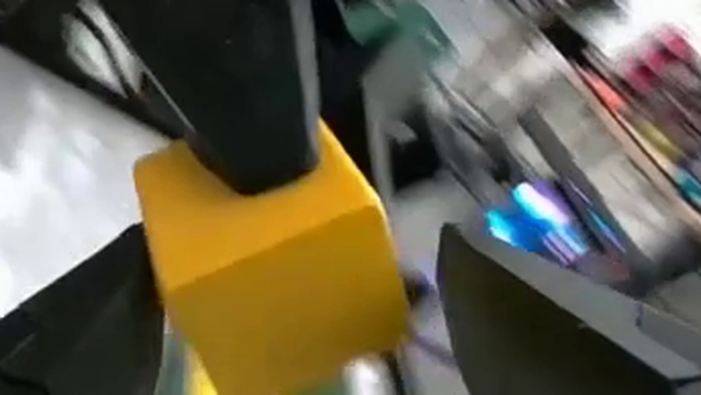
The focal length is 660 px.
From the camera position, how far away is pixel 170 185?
9.5cm

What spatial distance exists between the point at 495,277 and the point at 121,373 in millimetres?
49

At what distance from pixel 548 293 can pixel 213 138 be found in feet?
0.153

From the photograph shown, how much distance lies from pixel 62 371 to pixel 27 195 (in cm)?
39.3

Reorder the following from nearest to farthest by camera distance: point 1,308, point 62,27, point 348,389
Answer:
point 1,308
point 348,389
point 62,27

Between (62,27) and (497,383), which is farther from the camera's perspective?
(62,27)

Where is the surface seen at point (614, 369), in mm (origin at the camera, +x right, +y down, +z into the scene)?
(25, 16, 70)

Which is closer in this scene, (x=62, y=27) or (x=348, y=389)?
(x=348, y=389)

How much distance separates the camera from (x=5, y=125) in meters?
0.432

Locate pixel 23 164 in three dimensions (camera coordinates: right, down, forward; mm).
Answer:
(-222, -21, 421)

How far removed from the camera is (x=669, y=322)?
78 mm

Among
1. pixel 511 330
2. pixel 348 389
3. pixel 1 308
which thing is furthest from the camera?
pixel 348 389

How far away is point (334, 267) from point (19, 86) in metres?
0.462

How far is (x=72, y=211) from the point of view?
1.406ft

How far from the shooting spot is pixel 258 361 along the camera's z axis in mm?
94

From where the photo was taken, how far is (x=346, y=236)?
8.9 centimetres

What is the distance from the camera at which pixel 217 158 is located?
9.1 centimetres

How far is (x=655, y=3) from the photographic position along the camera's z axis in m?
3.280

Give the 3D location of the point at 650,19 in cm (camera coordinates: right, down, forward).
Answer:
(136.8, -83.1, 327.9)

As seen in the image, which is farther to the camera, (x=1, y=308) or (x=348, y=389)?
(x=348, y=389)

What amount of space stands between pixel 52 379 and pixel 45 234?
380mm

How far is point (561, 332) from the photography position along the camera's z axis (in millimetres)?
78

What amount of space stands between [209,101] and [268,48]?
12mm
